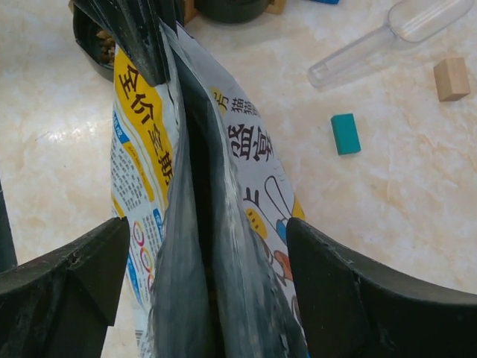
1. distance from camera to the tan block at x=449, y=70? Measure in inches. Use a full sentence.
Measured from the camera, the tan block at x=449, y=70 is 16.3in away.
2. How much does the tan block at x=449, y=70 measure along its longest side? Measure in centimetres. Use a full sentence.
The longest measurement of the tan block at x=449, y=70 is around 5.6cm.
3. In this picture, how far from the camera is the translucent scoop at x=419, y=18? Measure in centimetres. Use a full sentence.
Along the camera's viewing axis, the translucent scoop at x=419, y=18 is 41.5cm out.
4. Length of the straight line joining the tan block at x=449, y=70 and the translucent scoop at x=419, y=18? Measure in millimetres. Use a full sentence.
Between the tan block at x=449, y=70 and the translucent scoop at x=419, y=18, the distance is 79mm.
